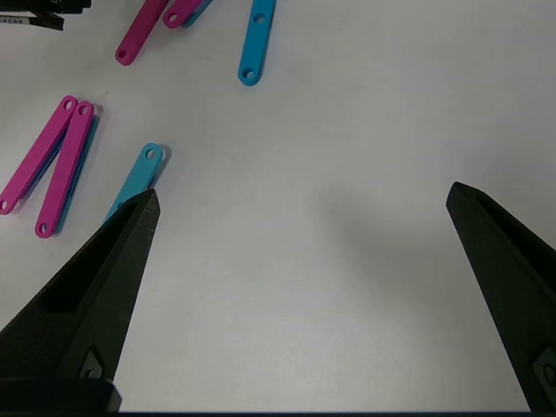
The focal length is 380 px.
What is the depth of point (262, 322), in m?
0.268
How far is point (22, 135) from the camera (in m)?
0.376
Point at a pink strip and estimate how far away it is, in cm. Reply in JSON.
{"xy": [43, 146], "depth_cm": 34.8}
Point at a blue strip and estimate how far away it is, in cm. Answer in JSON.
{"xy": [249, 58], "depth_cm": 30.6}
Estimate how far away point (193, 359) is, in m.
0.278
